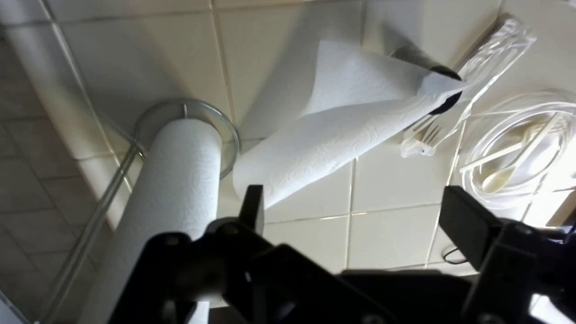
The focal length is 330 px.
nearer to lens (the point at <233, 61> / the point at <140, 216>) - The point at <140, 216>.
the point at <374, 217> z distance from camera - 53.4 cm.
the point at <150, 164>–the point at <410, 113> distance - 25.8 cm.
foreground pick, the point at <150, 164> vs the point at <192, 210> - The point at <192, 210>.
